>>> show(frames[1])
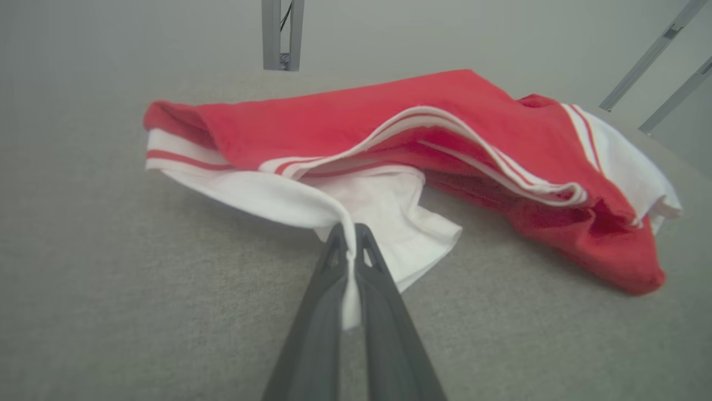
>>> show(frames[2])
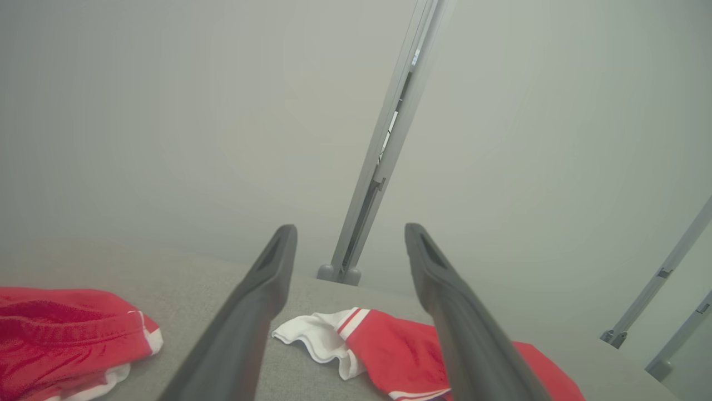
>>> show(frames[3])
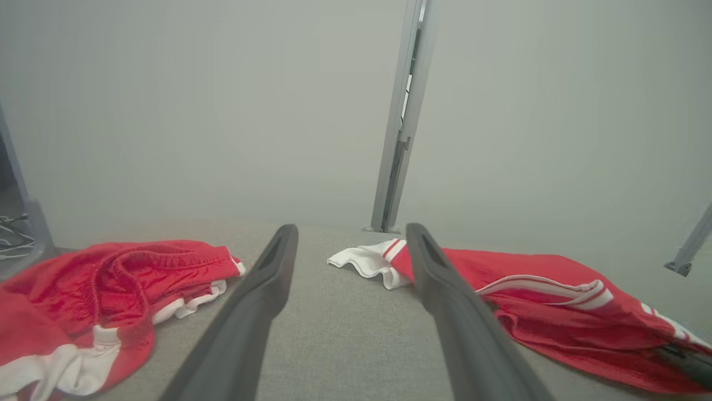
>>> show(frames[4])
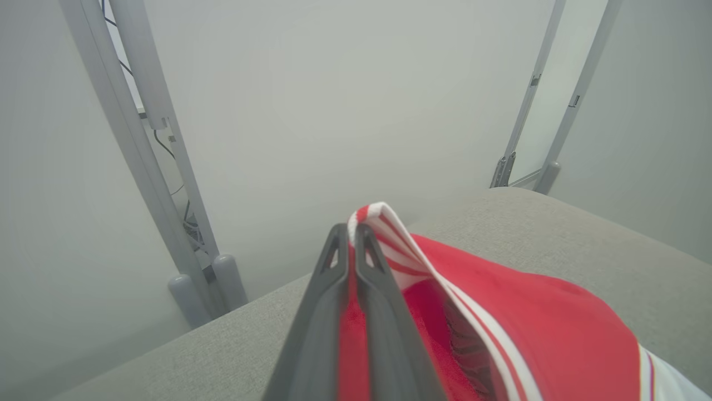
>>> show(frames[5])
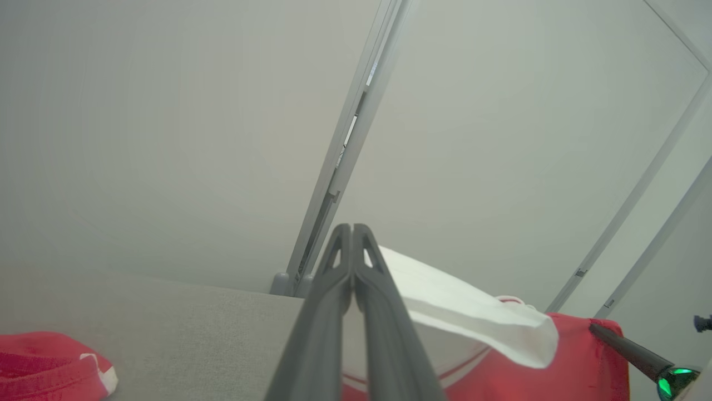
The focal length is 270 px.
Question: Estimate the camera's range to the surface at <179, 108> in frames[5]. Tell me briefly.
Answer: About 52.1 cm from the camera.

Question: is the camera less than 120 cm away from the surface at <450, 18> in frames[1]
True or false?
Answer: true

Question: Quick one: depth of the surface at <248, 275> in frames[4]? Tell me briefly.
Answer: 57.9 cm, roughly.

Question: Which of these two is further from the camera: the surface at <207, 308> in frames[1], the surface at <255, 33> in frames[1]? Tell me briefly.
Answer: My answer is the surface at <255, 33> in frames[1].

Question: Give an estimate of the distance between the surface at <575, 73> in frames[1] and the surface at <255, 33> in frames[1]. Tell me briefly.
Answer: Estimated: 83.4 cm.

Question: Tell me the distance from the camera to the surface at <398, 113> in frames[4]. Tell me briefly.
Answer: Roughly 58.7 cm from the viewpoint.

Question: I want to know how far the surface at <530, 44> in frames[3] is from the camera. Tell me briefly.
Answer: Maybe 61.0 cm.

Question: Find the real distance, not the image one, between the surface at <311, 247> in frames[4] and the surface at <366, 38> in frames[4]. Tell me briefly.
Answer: 43.7 cm

